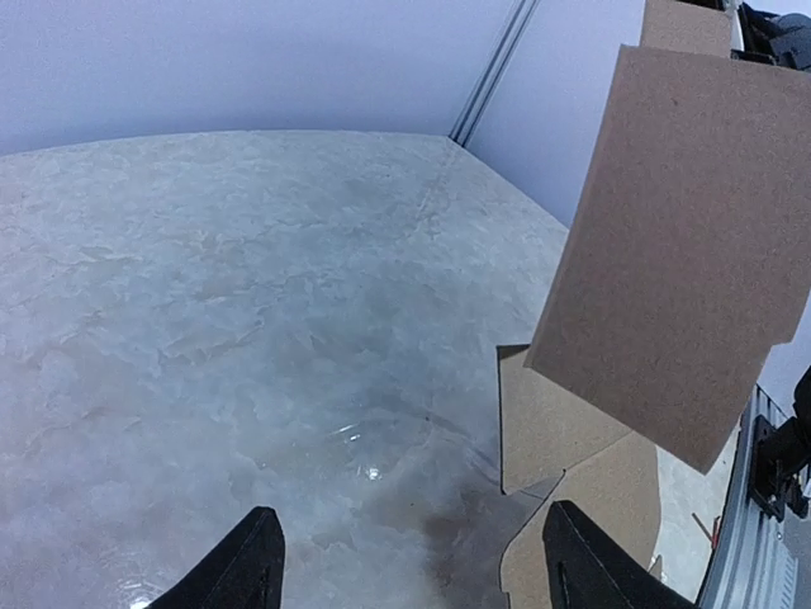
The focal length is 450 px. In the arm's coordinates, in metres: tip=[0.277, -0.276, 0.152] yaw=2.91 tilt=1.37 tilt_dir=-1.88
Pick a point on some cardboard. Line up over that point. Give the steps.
Cardboard: pixel (682, 278)
Spot straight below the gripper: below the picture
Error right in the picture ≈ 0.041 m
Error up in the picture ≈ 0.031 m
Picture right, in the arm's axes = (cos(yaw), sin(yaw)) = (cos(2.91), sin(2.91)) = (-0.973, 0.230)
Picture up, in the arm's axes = (-sin(yaw), cos(yaw)) = (-0.230, -0.973)
Move = error right · picture right + error up · picture up = 0.041 · (-0.973, 0.230) + 0.031 · (-0.230, -0.973) = (-0.047, -0.021) m
Goal = tip + move = (0.277, -0.276) + (-0.047, -0.021) = (0.230, -0.297) m
Distance to move = √((-0.047)² + (-0.021)²) = 0.051 m
Lined up before moving (within 0.02 m)? 0.051 ≥ 0.02, so no
